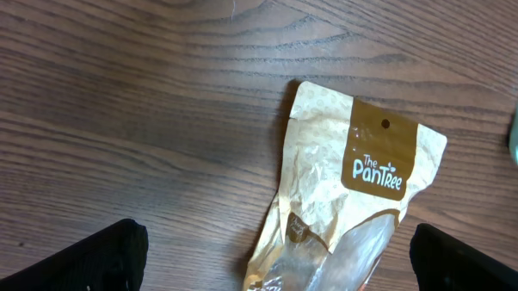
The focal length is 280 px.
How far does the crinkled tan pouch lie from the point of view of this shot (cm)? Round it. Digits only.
20
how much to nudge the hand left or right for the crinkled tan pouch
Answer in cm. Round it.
right: 6
